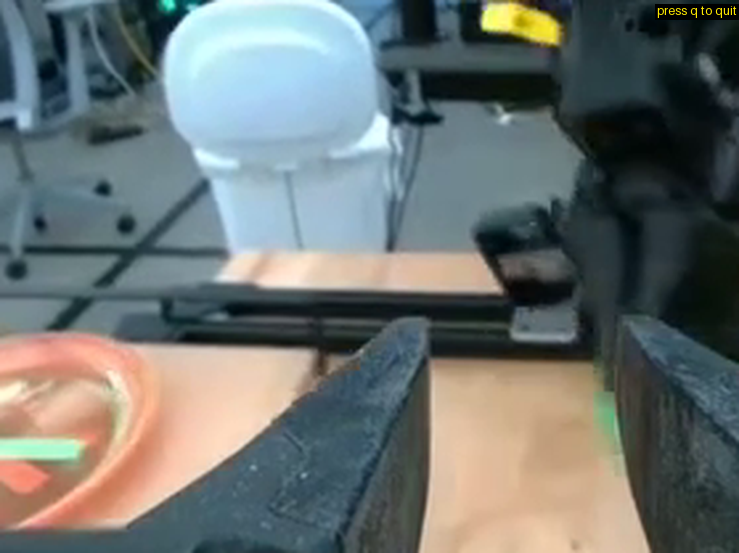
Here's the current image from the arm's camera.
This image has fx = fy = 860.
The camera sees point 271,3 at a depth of 1635 mm.
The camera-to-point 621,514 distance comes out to 529 mm.
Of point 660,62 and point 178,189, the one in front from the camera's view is point 660,62.
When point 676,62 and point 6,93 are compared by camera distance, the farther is point 6,93.
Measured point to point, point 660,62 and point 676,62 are 8 mm apart.
